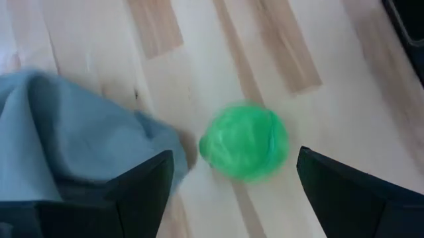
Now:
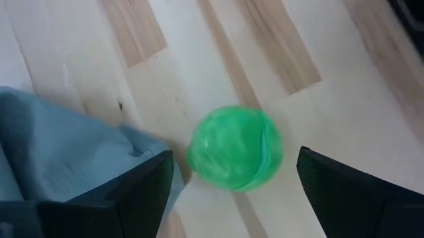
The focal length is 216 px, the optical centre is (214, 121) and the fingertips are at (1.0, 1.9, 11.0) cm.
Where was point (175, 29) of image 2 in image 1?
[191, 28]
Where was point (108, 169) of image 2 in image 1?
[122, 149]
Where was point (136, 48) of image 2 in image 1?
[154, 43]
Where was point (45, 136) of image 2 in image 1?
[69, 115]
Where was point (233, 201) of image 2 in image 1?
[232, 191]
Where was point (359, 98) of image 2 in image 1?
[355, 104]
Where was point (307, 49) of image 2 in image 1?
[311, 55]
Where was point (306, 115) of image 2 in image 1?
[305, 114]
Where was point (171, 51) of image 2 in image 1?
[186, 48]
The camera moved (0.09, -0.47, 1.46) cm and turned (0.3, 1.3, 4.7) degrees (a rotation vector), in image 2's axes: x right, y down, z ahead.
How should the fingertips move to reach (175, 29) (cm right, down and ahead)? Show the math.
Match in image 1: (191, 28)
Lens distortion: small
Without the rotation = (191, 28) rotated by (-0.3, -1.3, -4.7) degrees = (179, 31)
Parallax in x = 179 - 175 = 4 px, too small to triangulate
Depth by eye ≈ 16.6 cm
Right of the camera = (x - centre x) × depth / focal length = (175 - 214) × 16.6 / 216 = -3.0 cm
Down from the camera = (y - centre y) × depth / focal length = (29 - 121) × 16.6 / 216 = -7.1 cm
From the fingertips = (right, down, depth) - fingertips = (-3.0, -7.1, 16.6) - (1.0, 1.9, 11.0) = (-4.0, -9.0, 5.6) cm
Between the fingers? no
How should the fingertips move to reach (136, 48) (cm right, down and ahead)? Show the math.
Match in image 1: (154, 43)
Lens distortion: small
Without the rotation = (154, 43) rotated by (-0.3, -1.3, -4.7) degrees = (143, 49)
Parallax in x = 143 - 136 = 7 px, too small to triangulate
Depth by eye ≈ 17.4 cm
Right of the camera = (x - centre x) × depth / focal length = (136 - 214) × 17.4 / 216 = -6.3 cm
Down from the camera = (y - centre y) × depth / focal length = (48 - 121) × 17.4 / 216 = -5.9 cm
From the fingertips = (right, down, depth) - fingertips = (-6.3, -5.9, 17.4) - (1.0, 1.9, 11.0) = (-7.3, -7.8, 6.4) cm
Between the fingers? no
